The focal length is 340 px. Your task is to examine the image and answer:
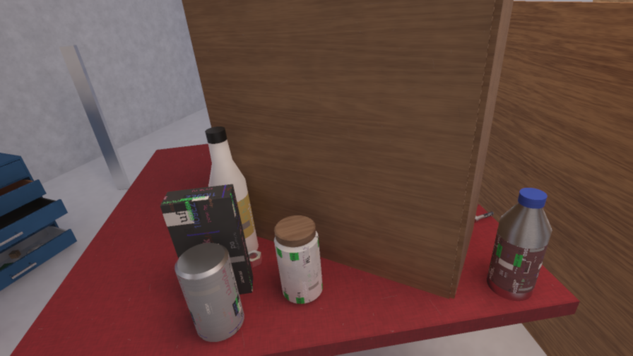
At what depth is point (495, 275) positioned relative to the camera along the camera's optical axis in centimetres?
48.8

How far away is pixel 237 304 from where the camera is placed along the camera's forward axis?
1.503 feet

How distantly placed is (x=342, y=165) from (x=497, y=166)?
933mm

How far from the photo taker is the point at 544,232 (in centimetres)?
43.1

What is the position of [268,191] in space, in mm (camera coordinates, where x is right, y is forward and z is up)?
(-83, 585, -24)

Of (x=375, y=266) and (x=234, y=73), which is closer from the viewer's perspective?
(x=234, y=73)

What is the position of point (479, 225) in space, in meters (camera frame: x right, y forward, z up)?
(0.303, 0.637, -0.089)

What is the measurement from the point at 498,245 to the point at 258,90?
40.1 cm

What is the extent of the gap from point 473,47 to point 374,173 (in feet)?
0.623

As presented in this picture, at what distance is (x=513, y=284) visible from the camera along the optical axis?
47.1cm

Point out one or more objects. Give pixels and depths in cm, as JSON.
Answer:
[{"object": "jar", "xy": [298, 258], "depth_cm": 45.9}, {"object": "can", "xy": [210, 291], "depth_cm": 41.5}, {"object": "bottle", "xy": [520, 247], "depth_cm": 44.2}, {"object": "nut", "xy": [255, 258], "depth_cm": 58.3}]

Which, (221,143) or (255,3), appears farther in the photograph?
(221,143)

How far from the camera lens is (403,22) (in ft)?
1.177

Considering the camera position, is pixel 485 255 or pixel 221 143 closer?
pixel 221 143

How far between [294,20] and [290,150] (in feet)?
0.590

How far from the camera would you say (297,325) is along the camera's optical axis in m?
0.474

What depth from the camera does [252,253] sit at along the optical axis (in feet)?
1.962

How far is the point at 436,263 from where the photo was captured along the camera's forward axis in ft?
1.565
